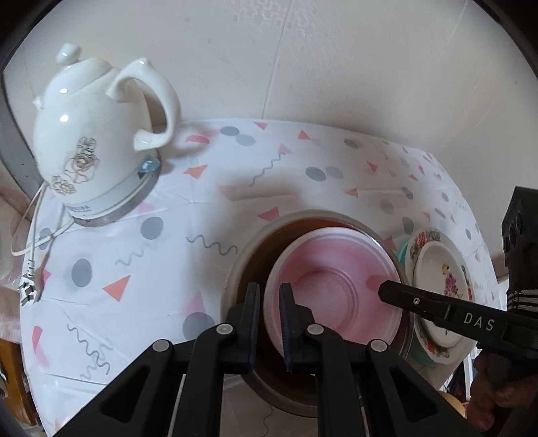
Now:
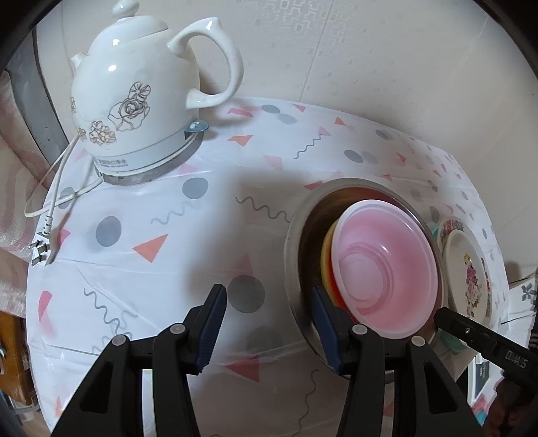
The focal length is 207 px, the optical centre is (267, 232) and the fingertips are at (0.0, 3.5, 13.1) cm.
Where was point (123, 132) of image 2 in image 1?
[80, 183]
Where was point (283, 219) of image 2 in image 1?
[233, 255]
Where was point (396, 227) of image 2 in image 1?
[354, 250]
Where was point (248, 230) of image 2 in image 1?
[200, 269]
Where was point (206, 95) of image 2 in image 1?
[152, 136]
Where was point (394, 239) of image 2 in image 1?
[353, 262]
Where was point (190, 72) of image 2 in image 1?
[135, 113]
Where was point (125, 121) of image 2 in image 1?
[79, 174]
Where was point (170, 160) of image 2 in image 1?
[130, 201]
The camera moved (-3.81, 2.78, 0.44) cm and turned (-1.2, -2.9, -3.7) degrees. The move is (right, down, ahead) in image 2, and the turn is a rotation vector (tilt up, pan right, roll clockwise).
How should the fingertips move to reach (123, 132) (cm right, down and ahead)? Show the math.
In image 1: (80, 183)
Lens distortion: too large to triangulate
Depth ≈ 12.8 cm
Right of the camera ≈ -12.2 cm
Down from the camera ≈ -8.5 cm
Offset = (right, down, depth) - fingertips = (-12.2, -8.5, 12.8) - (0.0, 3.5, 13.1) = (-12.2, -12.0, -0.3) cm
Between the fingers? no
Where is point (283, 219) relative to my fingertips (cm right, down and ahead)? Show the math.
In image 1: (233, 255)
Lens distortion: small
With the camera's turn undone = (233, 255) rotated by (1.2, 2.9, 3.7) degrees = (242, 249)
Disparity in x = 242 - 283 = -41 px
Pixels from centre = 242 - 267 = -25 px
Depth = (focal length × move right - pixels from centre × move ahead) / disparity = (207 × (-3.81) - (-25) × 0.44) / (-41) = (-788.67 - (-11)) / (-41) = -777.67 / (-41) = 19.0 cm
Right of the camera = (x - centre x) × depth / focal length = (283 - 267) × 19.0 / 207 = 1.5 cm
Down from the camera = (y - centre y) × depth / focal length = (219 - 232) × 19.0 / 207 = -1.2 cm
Offset = (right, down, depth) - fingertips = (1.5, -1.2, 19.0) - (0.0, 3.5, 13.1) = (1.5, -4.7, 5.9) cm
Between the fingers? no
